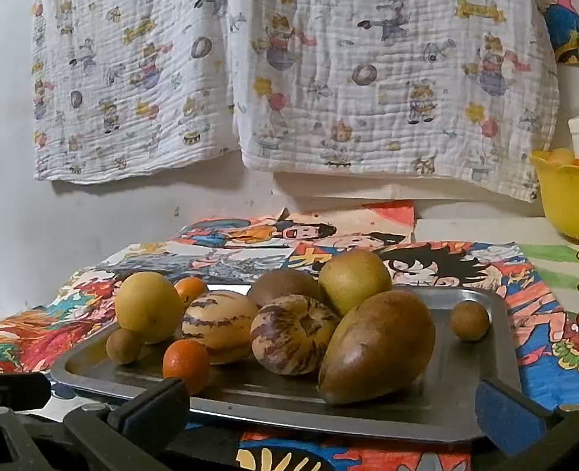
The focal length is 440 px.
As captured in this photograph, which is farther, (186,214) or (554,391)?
(186,214)

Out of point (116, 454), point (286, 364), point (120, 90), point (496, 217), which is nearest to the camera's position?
point (116, 454)

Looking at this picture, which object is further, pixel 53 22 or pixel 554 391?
pixel 53 22

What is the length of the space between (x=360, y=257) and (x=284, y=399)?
0.427 feet

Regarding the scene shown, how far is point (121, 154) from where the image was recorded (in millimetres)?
783

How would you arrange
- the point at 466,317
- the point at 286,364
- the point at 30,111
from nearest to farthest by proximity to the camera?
the point at 286,364, the point at 466,317, the point at 30,111

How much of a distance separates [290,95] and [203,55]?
16.9 centimetres

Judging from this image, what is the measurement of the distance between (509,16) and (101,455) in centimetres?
63.7

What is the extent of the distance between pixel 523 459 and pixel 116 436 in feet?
0.24

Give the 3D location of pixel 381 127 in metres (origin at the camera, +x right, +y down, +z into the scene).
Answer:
(0.129, -0.155, 0.613)

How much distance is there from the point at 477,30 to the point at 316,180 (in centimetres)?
32.6

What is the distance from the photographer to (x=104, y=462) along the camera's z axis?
64 mm

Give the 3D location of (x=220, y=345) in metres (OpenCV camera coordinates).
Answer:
(-0.044, 0.068, 0.269)

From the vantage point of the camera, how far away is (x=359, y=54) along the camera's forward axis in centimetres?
59.6

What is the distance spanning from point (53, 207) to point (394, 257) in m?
0.78

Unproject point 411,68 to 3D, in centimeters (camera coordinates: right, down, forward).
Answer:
(16.6, -23.8, 57.8)

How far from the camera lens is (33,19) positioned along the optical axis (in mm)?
780

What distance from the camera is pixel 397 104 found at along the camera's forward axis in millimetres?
597

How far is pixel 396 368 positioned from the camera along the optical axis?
0.21 metres

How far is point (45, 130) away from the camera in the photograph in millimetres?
831

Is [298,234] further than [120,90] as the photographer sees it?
No

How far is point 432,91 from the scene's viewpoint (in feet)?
1.88

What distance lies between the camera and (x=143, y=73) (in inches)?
28.75
